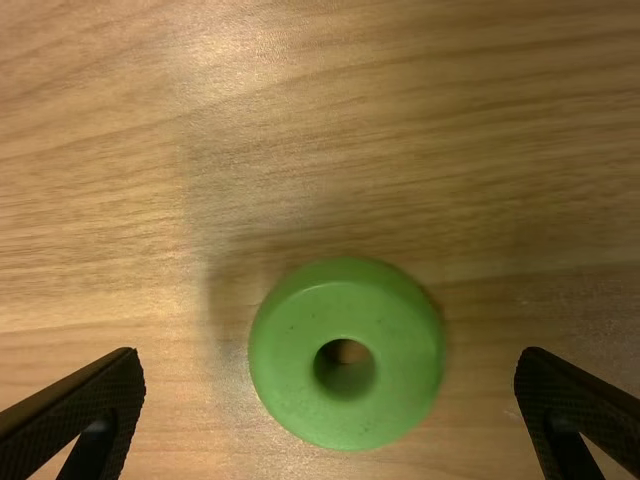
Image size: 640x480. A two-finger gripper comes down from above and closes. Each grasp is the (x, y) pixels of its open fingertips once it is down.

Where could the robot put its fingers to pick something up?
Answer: [[221, 330], [476, 356]]

